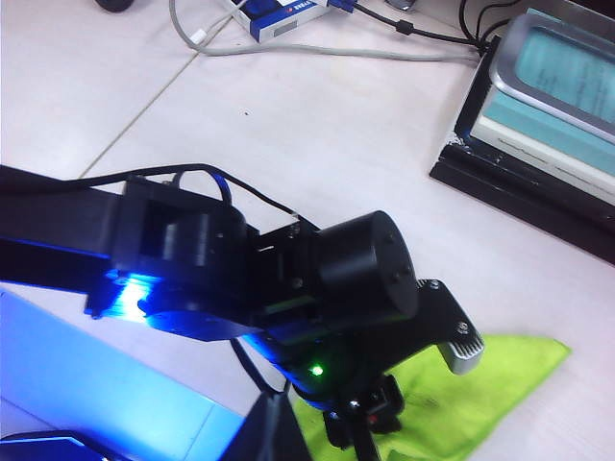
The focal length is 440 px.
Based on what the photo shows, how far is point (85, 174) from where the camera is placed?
450 mm

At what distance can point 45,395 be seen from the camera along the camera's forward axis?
100.2 cm

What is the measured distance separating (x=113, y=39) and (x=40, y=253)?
456 mm

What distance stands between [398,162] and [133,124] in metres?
0.30

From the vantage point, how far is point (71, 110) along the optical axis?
1.591 ft

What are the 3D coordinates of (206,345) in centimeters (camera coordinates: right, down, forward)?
(-9.5, 10.3, 38.9)

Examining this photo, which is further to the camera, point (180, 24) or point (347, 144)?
point (180, 24)

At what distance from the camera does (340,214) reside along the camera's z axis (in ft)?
1.55

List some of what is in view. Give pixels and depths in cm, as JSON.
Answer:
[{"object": "rag", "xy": [480, 384], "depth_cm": 39.6}]

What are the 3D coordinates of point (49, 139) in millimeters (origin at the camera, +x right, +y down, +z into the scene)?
(-278, -94, 464)

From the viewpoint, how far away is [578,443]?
1.305 ft

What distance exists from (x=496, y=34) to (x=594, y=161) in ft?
0.82

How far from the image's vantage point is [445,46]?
24.61 inches

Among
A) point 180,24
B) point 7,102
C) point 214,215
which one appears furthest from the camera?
point 180,24

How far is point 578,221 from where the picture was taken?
18.80 inches

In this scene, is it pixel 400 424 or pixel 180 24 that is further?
pixel 180 24

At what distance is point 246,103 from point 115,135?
0.496 ft

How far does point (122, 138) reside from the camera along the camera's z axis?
47.7 cm
